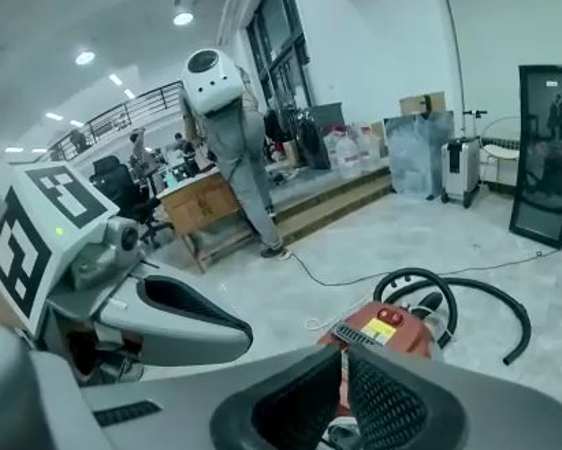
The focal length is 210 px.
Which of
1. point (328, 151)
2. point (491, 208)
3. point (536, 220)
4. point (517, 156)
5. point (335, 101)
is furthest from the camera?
point (335, 101)

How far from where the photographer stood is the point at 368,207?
6.326ft

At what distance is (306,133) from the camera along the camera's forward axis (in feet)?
9.695

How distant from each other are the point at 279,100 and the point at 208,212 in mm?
4773

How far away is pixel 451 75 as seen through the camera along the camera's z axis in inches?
52.19

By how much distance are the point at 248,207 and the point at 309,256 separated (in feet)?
1.891

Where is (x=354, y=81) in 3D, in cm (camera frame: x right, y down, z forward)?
(92.1, -209.3, 252.6)

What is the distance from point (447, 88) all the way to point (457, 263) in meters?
1.817

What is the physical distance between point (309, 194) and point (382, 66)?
187.3 centimetres

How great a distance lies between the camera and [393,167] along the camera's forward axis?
1926 mm

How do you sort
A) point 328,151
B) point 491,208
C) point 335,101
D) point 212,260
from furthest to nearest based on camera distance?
1. point 335,101
2. point 328,151
3. point 212,260
4. point 491,208

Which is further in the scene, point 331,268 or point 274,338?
point 331,268

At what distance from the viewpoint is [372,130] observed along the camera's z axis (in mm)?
2373

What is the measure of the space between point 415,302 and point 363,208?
4.226 ft

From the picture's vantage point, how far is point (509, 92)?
96.2cm

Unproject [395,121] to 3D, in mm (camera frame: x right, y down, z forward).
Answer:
(1026, -1029, 1651)

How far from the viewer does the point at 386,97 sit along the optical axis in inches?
85.20

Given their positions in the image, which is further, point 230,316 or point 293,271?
point 293,271

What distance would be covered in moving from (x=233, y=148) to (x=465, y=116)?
88.09 inches

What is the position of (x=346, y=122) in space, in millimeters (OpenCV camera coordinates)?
(970, -1680, 3042)

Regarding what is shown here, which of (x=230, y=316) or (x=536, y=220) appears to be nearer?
(x=230, y=316)

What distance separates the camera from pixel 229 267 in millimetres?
1850

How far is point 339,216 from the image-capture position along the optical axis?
1930 mm
